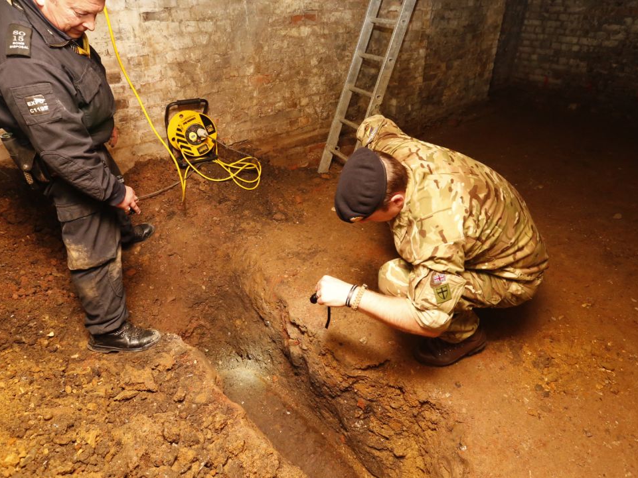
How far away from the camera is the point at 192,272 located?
111 inches

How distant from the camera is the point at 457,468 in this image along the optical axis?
185cm

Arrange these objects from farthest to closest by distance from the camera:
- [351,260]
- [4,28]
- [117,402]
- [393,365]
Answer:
1. [351,260]
2. [393,365]
3. [117,402]
4. [4,28]

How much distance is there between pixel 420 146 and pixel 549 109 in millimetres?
4564

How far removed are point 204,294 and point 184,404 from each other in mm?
908

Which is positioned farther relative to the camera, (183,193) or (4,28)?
(183,193)

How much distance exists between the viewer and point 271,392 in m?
2.82

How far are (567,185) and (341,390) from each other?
9.62 feet

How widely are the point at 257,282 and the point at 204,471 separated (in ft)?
4.02

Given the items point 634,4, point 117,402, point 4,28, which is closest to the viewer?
point 4,28

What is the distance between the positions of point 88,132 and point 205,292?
1.28 metres

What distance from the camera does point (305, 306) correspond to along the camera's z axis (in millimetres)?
2501

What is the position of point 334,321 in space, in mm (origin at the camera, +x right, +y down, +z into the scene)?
(95, 494, 2417)

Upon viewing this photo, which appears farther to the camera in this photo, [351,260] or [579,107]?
[579,107]

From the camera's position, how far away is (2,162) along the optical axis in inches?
99.7

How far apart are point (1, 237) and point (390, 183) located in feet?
7.61

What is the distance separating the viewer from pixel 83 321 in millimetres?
2308

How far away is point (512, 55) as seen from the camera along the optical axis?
5733 millimetres

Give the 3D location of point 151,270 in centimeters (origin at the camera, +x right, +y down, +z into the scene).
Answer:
(-115, 21, 274)

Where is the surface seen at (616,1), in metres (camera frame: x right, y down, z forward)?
(3.41, -2.72, 4.65)

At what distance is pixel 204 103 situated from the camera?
10.6 ft

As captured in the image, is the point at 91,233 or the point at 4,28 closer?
the point at 4,28

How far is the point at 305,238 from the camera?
3.01 metres
